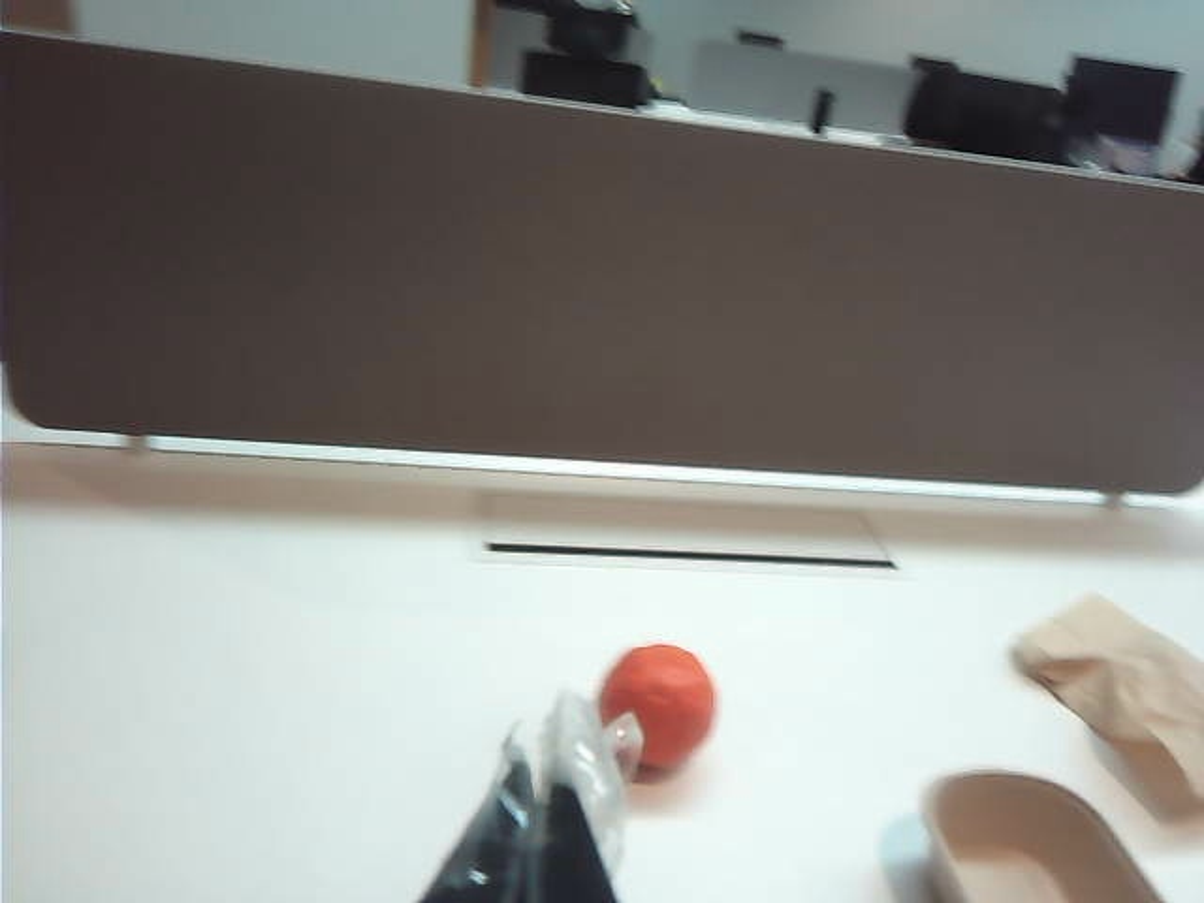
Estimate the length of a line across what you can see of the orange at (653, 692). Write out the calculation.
Real size: about 6.7 cm
Edges: (622, 657), (697, 743)
Size in the image = sqrt((697 - 622)^2 + (743 - 657)^2) = 114 px
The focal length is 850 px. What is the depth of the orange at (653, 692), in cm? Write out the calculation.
Depth = focal length * real size / size in the image = 850 * 6.7 / 114 = 50.0 cm
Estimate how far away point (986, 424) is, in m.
0.86
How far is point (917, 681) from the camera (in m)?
0.64
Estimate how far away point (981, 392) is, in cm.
83.8
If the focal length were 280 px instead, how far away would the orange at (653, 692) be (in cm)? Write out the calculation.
Depth = focal length * real size / size in the image = 280 * 6.7 / 114 = 16.5 cm
